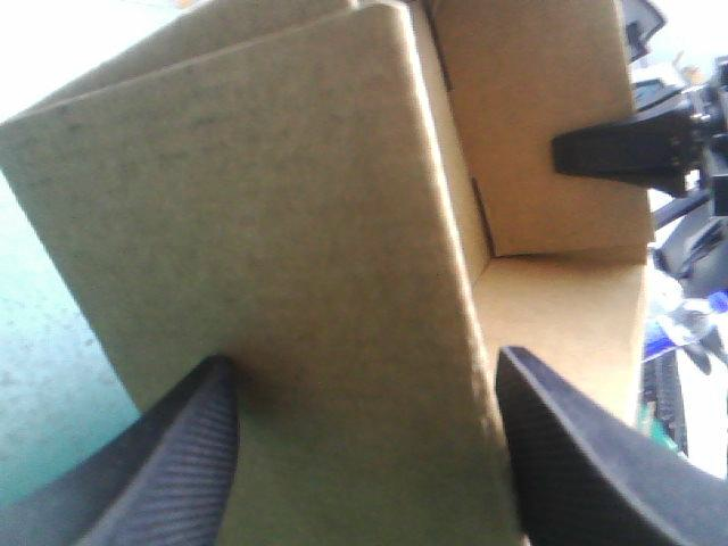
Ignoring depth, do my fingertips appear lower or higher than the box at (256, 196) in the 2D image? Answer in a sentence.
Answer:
In the 2D image, the fingertips appear lower than the box at (256, 196).
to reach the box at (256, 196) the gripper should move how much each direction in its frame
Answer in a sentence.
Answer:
To touch the box at (256, 196), the robot must shift its gripper 2.0 cm to the left, 4.4 cm up and 0.3 cm back.
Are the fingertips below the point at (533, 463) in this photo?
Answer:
No.
